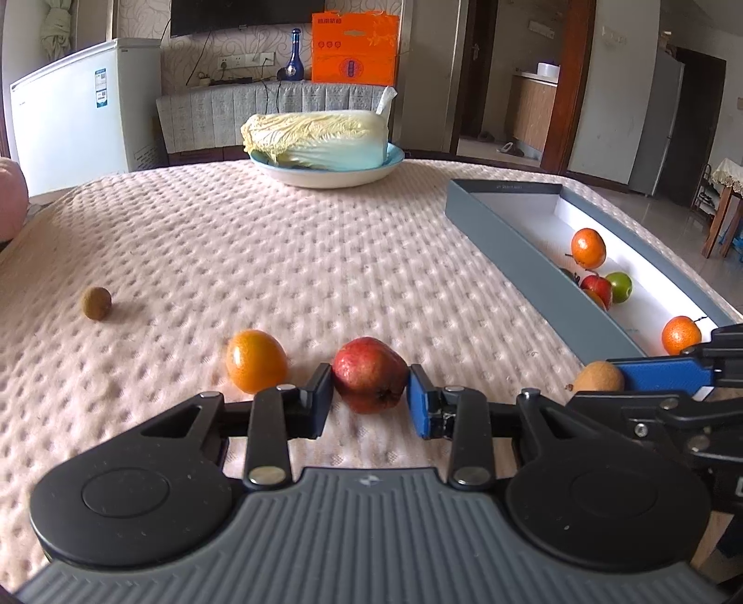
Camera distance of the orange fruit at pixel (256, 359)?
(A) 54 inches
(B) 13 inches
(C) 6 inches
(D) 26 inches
C
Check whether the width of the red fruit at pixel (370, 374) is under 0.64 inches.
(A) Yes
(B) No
B
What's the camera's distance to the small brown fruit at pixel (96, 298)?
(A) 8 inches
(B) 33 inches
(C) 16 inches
A
